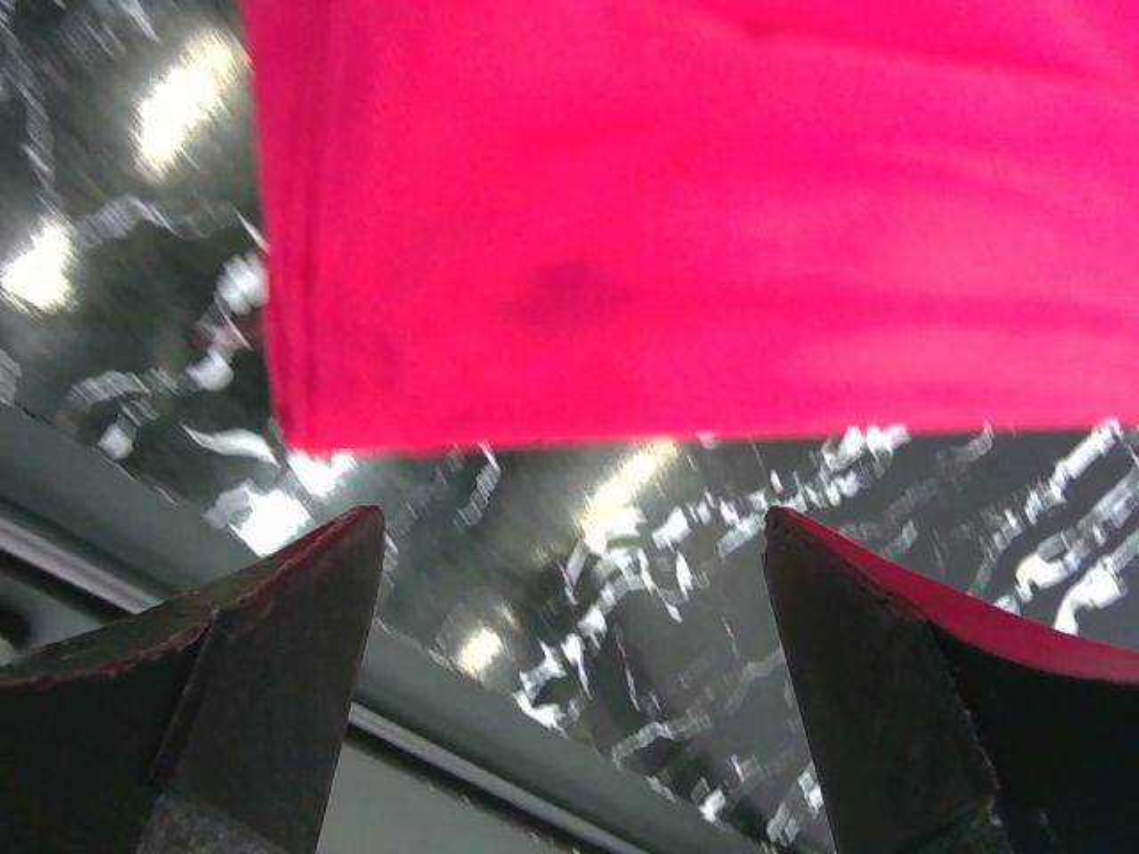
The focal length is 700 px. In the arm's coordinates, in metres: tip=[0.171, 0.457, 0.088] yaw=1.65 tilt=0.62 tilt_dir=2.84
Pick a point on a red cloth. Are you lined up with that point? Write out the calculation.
Red cloth: at (582, 217)
Going straight down, the gripper lands at: (514, 433)
Offset right in the image ≈ 0.021 m
Offset up in the image ≈ 0.063 m
Image right, in the arm's axes = (cos(yaw), sin(yaw)) = (cos(1.65), sin(1.65)) = (-0.079, 0.997)
Image up, in the arm's axes = (-sin(yaw), cos(yaw)) = (-0.997, -0.079)
Move = offset right × image right + offset up × image up = 0.021 × (-0.079, 0.997) + 0.063 × (-0.997, -0.079) = (-0.064, 0.016) m
New position = tip + move = (0.171, 0.457) + (-0.064, 0.016) = (0.107, 0.473) m
Distance to move = √((-0.064)² + 0.016²) = 0.066 m
Lined up (within 0.02 m)? 0.066 ≥ 0.02, so no
